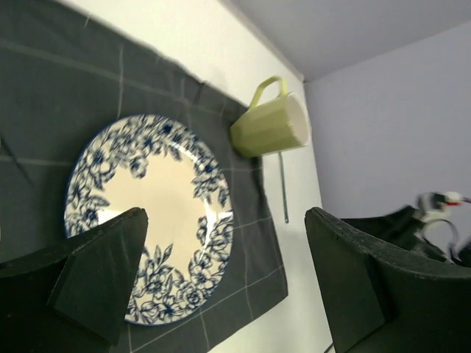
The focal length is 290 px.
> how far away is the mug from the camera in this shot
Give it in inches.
~16.1 inches
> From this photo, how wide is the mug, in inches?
~4.3 inches
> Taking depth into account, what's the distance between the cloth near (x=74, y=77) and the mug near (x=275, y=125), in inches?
~10.0 inches
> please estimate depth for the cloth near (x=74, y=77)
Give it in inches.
~9.8 inches
